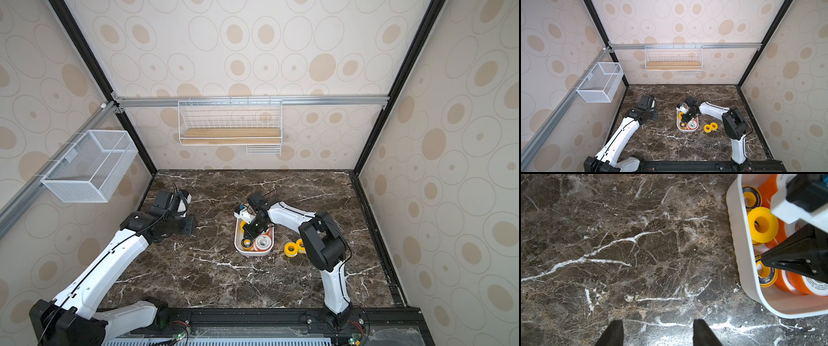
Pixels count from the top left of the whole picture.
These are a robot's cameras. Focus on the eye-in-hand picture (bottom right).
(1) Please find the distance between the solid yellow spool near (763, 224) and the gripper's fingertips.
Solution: 0.264 m
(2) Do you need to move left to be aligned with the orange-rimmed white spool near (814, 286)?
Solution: no
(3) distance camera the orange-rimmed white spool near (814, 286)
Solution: 0.236 m
